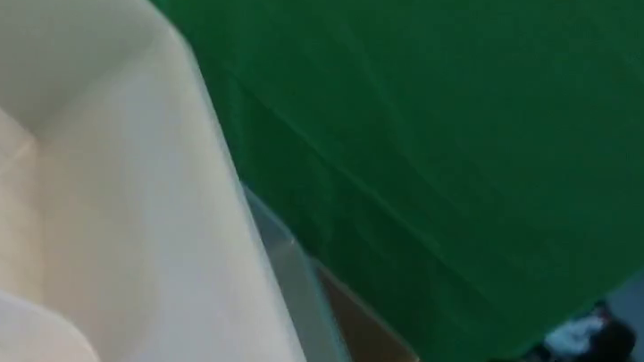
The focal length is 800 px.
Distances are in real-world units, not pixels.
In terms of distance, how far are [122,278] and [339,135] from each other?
0.32 meters

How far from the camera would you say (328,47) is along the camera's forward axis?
2.236 feet

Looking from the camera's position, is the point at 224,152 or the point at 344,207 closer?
the point at 224,152

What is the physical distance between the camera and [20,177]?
1.849 ft

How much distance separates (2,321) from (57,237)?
159 millimetres

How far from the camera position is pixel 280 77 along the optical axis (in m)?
0.69

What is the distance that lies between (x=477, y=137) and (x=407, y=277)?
0.17m

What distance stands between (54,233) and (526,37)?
0.43m

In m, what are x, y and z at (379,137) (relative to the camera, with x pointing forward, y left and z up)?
(0.740, -0.051, 0.039)

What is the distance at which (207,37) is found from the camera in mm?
654

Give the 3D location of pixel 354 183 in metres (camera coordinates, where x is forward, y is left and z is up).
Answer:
(0.764, -0.030, -0.003)

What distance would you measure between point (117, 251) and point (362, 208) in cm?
35.0

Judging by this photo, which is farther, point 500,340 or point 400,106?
point 500,340

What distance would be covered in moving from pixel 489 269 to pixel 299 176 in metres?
0.24

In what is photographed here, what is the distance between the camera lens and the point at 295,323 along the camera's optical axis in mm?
669

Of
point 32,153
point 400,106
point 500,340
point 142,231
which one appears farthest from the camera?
point 500,340

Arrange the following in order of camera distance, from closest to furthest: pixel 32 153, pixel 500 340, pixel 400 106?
pixel 32 153, pixel 400 106, pixel 500 340

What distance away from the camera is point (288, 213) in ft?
2.53

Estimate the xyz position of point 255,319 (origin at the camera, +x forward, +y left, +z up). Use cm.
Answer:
(38.5, 3.2, -6.7)

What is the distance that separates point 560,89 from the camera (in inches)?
29.48

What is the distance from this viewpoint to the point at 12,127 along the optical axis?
60.2 cm

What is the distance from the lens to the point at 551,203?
822 mm

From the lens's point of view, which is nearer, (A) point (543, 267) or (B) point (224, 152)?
(B) point (224, 152)
